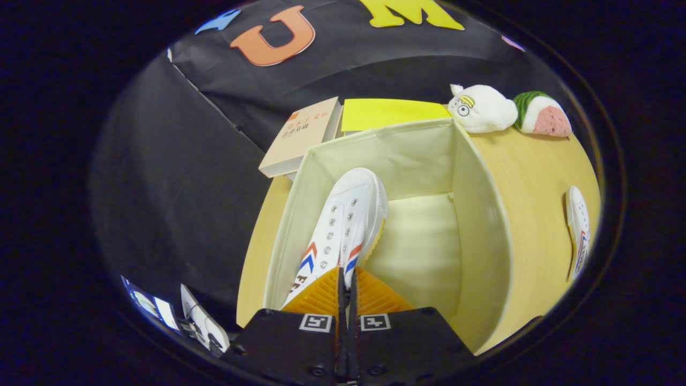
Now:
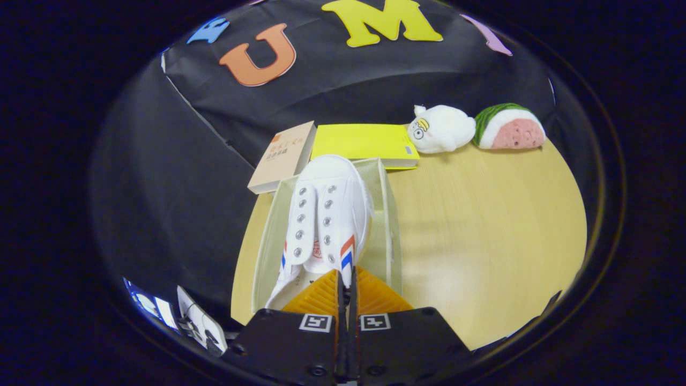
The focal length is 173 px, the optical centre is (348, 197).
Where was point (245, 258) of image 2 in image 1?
[254, 256]
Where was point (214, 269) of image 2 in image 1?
[220, 266]
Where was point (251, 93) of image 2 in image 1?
[265, 73]
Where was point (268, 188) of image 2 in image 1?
[285, 170]
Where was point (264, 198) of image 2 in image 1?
[280, 181]
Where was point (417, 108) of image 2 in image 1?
[453, 87]
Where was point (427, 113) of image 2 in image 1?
[468, 91]
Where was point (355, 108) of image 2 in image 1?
[382, 86]
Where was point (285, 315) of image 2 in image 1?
on the gripper
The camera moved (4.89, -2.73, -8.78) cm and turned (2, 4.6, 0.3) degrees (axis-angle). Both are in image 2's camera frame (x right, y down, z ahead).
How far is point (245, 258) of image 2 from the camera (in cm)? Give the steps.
Match in image 1: (254, 256)
Lens distortion: too large to triangulate
Depth by eye ≈ 45.8 cm
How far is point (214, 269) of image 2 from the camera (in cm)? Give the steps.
Match in image 1: (220, 266)
Lens distortion: too large to triangulate
Depth by eye ≈ 59.0 cm
